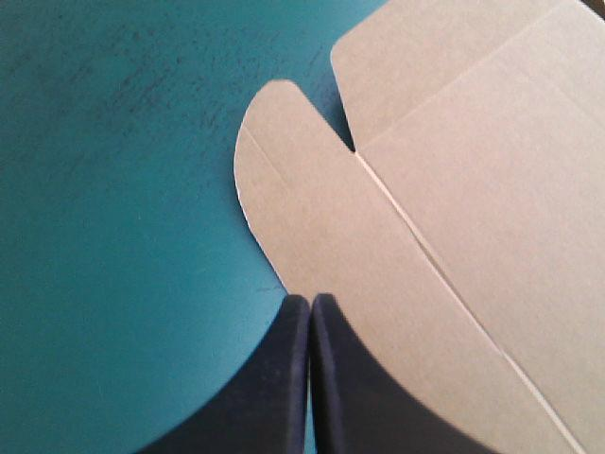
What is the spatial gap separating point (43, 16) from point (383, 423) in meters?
0.545

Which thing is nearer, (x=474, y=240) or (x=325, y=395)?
(x=325, y=395)

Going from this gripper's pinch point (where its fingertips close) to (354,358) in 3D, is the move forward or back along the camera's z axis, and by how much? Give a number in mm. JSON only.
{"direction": "back", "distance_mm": 35}

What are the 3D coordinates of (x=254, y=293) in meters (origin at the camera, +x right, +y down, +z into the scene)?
(-0.035, 0.066, 0.347)

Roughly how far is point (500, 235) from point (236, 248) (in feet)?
0.657

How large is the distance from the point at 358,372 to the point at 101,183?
1.191 ft

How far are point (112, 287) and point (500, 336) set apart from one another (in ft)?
0.929

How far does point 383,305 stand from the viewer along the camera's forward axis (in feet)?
1.099

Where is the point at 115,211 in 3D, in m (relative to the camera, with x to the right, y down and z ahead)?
(-0.152, 0.005, 0.383)

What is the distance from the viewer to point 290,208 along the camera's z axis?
1.221 ft

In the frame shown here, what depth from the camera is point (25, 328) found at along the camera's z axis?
34.7 centimetres

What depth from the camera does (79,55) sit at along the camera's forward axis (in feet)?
1.497

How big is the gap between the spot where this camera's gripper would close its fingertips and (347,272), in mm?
228

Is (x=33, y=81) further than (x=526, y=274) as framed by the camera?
Yes

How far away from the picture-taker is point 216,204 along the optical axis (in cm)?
38.0

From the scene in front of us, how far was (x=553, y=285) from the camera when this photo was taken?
1.089ft

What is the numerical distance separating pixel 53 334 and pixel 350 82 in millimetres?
312

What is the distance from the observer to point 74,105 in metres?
0.432

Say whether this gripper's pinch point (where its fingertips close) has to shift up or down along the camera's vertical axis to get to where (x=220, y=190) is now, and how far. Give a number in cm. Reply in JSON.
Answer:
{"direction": "up", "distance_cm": 4.4}

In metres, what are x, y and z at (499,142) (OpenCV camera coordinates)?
(0.162, -0.051, 0.386)

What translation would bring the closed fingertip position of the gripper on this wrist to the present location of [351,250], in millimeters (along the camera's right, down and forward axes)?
(36, 2, 232)

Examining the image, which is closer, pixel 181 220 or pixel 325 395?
pixel 325 395

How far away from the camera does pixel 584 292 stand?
331 millimetres

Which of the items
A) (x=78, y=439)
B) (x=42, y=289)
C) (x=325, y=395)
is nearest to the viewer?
(x=325, y=395)

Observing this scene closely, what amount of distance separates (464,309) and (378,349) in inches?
2.65

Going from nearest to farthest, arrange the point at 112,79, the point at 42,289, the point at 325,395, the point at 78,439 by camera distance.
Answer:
the point at 325,395 → the point at 78,439 → the point at 42,289 → the point at 112,79

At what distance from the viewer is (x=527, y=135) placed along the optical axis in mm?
385
